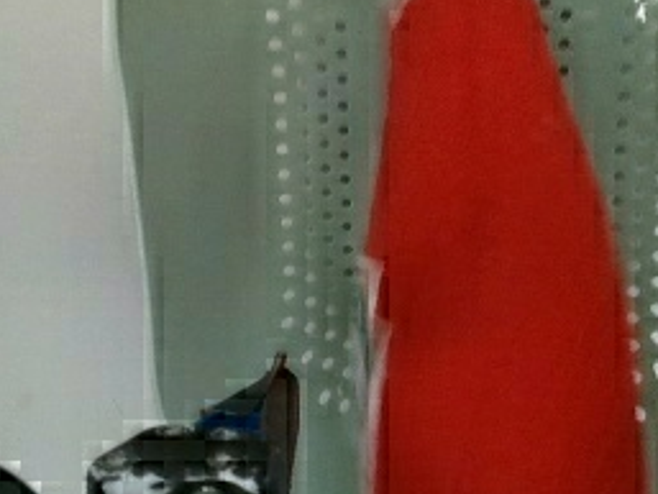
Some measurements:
Q: Please tell me the depth of the spot at pixel x=482, y=249 as seen from the camera. Round it.
A: 20 centimeters
Q: Estimate how far the spot at pixel x=638, y=257 lies from the spot at pixel x=482, y=249 in the physical scene. Round it.
A: 5 centimeters
Q: Depth estimate for the spot at pixel x=454, y=244, please. Round it.
A: 20 centimeters
Q: distance the spot at pixel x=510, y=380 and the spot at pixel x=454, y=244
Round it.
A: 4 centimeters
Q: Camera distance of the spot at pixel x=638, y=257? Round it.
A: 22 centimeters
Q: From the camera's point of view, how much farther is the spot at pixel x=62, y=318 than the spot at pixel x=569, y=405? Round it.
A: 5 centimeters
